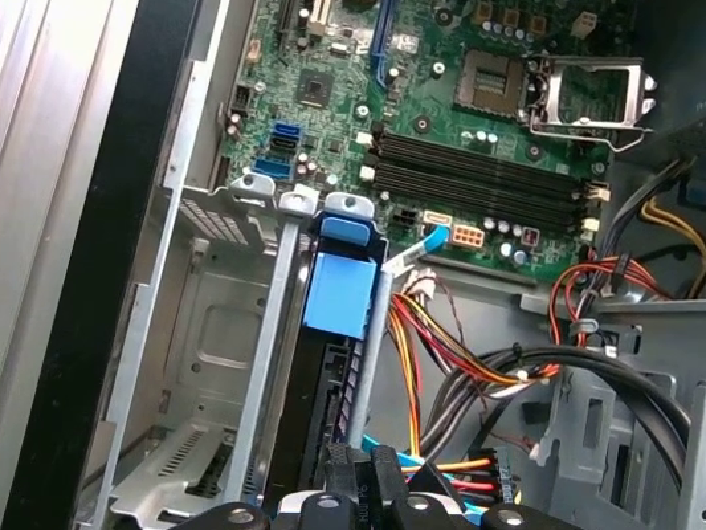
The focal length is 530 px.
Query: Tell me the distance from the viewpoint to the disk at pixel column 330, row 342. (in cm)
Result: The camera is 18.7cm from the disk at pixel column 330, row 342.
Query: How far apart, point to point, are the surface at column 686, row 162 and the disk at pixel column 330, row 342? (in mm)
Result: Close to 287mm.
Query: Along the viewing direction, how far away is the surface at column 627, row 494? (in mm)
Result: 328mm from the camera.
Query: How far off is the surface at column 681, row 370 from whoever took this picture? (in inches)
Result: The surface at column 681, row 370 sits about 9.8in away.
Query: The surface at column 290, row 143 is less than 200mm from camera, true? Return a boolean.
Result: False
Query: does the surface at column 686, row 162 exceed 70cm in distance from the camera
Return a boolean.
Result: False
